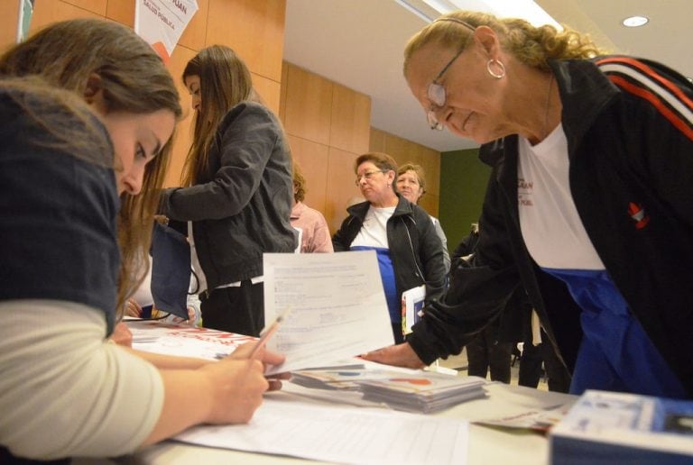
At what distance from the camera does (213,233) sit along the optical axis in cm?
142

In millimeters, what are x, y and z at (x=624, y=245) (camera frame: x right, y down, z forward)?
(436, 20, 848)

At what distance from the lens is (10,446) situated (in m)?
0.47

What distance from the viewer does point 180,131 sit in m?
3.00

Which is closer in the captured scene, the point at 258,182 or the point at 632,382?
the point at 632,382

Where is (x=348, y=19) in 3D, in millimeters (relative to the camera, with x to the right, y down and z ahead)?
(18, -1749, 4438)

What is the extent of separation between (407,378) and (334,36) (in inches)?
171

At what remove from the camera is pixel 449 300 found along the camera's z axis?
3.89 feet

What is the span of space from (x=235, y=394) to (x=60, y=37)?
48cm

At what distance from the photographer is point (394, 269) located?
2.95 m

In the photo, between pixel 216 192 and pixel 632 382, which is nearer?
pixel 632 382

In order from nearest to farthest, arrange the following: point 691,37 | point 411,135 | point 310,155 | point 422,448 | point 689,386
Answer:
point 422,448
point 689,386
point 691,37
point 310,155
point 411,135

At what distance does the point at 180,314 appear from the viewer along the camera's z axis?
150 cm

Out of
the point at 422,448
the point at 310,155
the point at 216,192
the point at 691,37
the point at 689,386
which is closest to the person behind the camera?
the point at 422,448

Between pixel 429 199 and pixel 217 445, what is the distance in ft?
26.6

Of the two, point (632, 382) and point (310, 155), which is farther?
point (310, 155)

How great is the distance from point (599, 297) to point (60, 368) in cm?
84

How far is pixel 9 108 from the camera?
49 centimetres

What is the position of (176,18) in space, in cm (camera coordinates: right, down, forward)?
(-94, -119, 300)

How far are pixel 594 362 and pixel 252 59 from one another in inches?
120

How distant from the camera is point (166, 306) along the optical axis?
1479 millimetres

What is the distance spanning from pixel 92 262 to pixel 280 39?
354 centimetres

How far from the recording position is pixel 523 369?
3.08m
